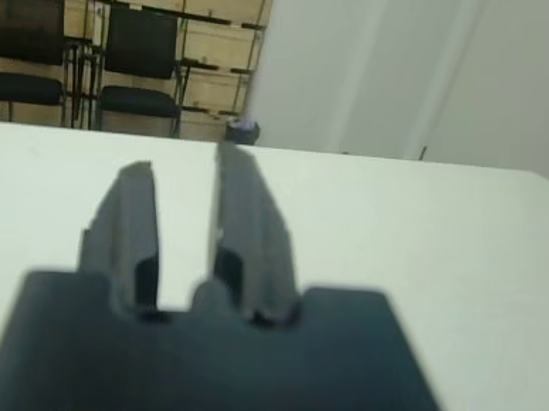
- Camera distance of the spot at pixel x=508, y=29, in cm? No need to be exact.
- 245 centimeters
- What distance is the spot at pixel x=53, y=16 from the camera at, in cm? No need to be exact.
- 201 centimeters
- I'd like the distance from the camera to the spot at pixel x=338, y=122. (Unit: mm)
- 2767 millimeters
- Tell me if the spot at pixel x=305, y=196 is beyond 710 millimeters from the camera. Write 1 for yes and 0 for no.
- 0
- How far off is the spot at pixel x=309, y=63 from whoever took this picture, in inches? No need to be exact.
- 103 inches
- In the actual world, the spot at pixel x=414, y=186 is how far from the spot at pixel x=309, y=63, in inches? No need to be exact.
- 82 inches
